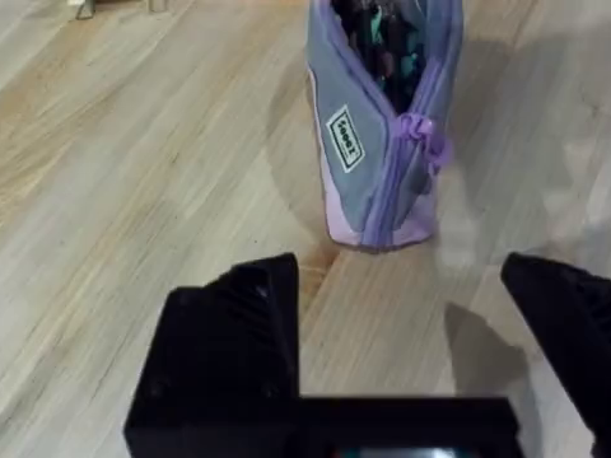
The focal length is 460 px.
The depth of point (400, 267) is 32 cm.
The bag at (350, 140) has a depth from the camera of 29 cm.
Point (175, 70) sits 39 cm from the camera.
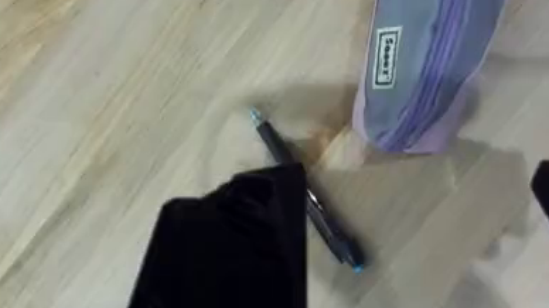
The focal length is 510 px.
The depth of point (338, 110) is 39 cm.
Point (316, 264) has a depth from the camera of 39 cm.
The soft lavender-purple fabric pouch at (442, 7) sits 28 cm from the camera.
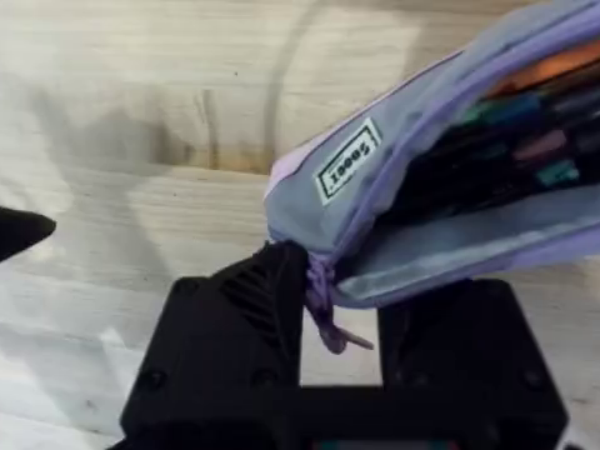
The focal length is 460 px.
The depth of point (295, 108) is 25 cm.
Point (263, 125) has a depth from the camera of 26 cm.
Point (3, 399) sits 40 cm from the camera.
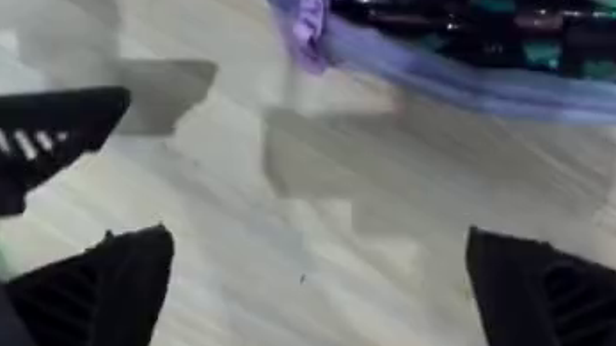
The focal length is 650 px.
The depth of point (137, 164) is 41 cm.
The bag at (547, 86) has a depth from the camera of 27 cm.
Point (505, 132) sits 36 cm from the camera.
